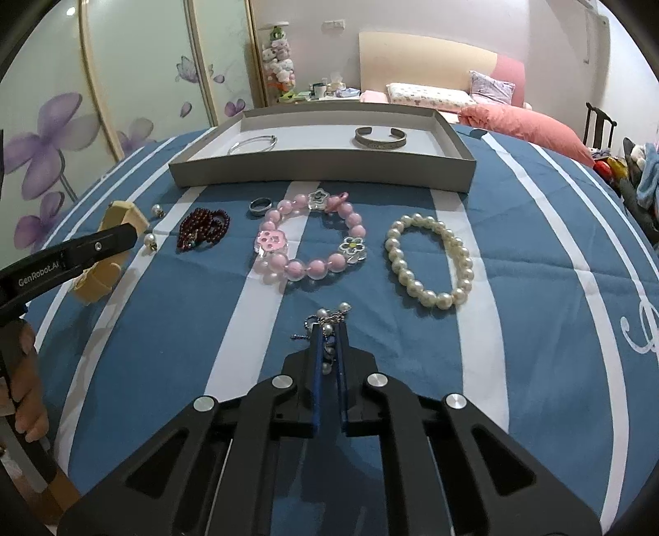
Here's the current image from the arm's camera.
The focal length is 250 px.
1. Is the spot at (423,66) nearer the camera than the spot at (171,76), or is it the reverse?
the spot at (171,76)
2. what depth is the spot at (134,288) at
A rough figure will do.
around 162mm
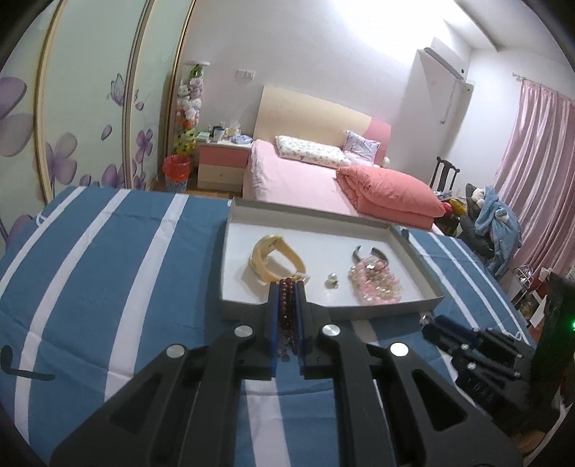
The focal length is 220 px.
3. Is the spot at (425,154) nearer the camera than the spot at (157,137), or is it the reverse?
the spot at (157,137)
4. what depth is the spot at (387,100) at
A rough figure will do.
around 1966mm
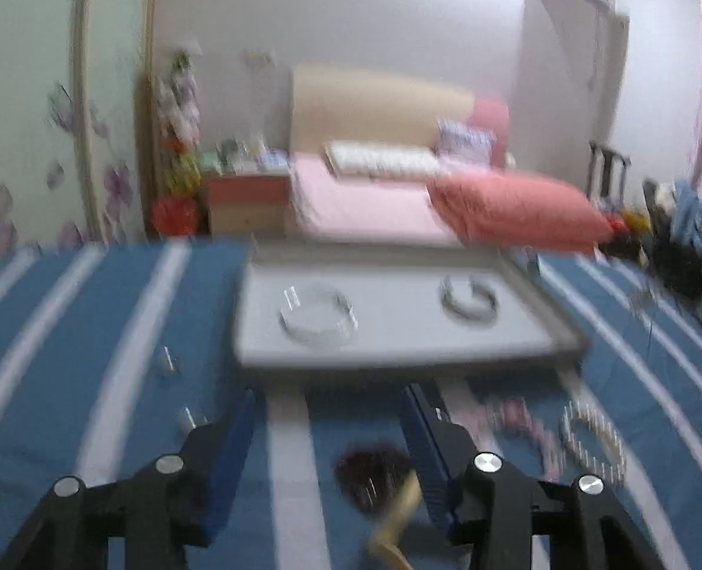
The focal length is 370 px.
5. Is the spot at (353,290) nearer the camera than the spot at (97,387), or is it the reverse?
the spot at (97,387)
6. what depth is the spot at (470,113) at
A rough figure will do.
around 2151mm
